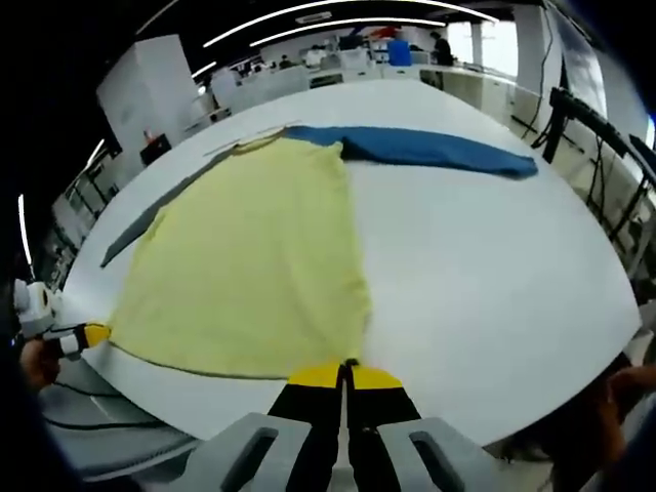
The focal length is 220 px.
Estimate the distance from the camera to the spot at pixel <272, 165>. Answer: 273 mm
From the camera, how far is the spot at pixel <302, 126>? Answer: 357 mm
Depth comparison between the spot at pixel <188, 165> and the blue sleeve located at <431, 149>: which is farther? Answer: the spot at pixel <188, 165>
